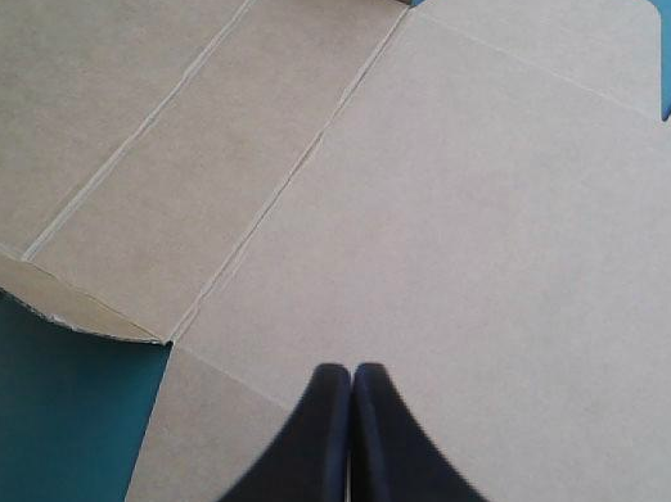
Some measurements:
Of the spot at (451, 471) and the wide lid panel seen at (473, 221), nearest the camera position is the spot at (451, 471).
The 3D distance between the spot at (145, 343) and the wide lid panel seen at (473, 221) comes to twenty centimetres.
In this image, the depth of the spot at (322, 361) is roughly thirty-four centimetres.
